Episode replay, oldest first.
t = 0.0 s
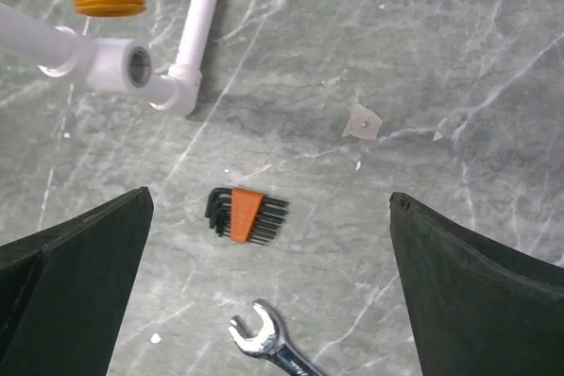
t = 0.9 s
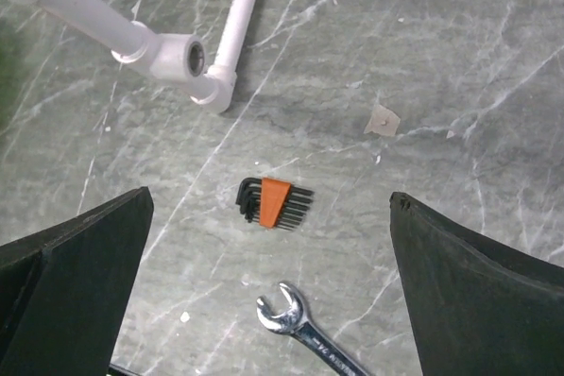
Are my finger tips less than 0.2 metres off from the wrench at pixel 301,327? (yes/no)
No.
